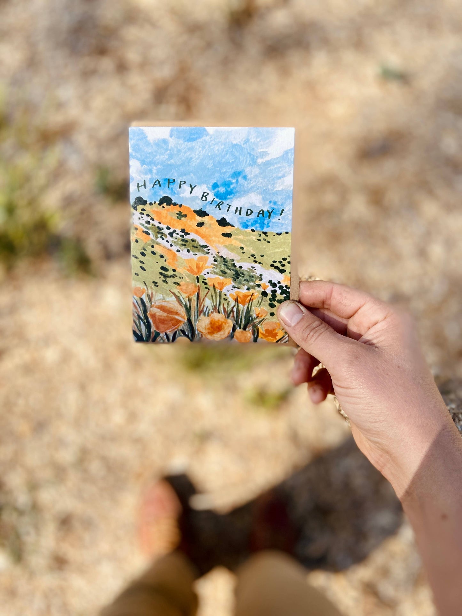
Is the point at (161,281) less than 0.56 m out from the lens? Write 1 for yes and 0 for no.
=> 1
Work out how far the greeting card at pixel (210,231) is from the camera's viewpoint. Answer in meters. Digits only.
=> 0.323
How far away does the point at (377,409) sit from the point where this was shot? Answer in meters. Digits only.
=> 0.301
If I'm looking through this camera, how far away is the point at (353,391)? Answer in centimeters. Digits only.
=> 30.3
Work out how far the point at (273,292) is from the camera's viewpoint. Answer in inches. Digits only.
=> 13.1
